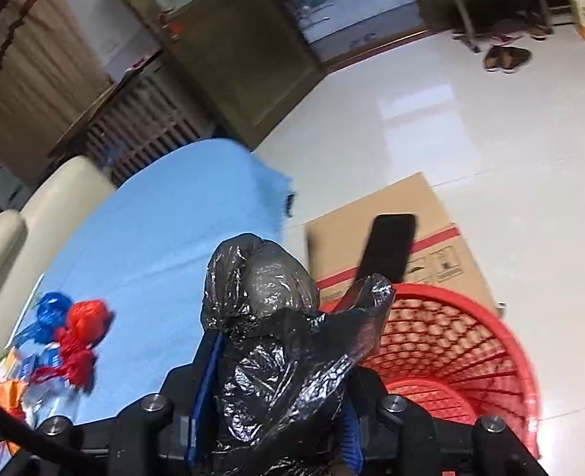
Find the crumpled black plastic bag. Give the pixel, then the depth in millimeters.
x=274, y=373, 84 mm
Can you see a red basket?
Yes
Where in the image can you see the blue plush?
Not in view
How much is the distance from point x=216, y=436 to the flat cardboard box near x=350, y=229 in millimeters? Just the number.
483
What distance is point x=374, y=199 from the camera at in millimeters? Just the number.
555
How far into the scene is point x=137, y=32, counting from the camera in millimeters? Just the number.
2195
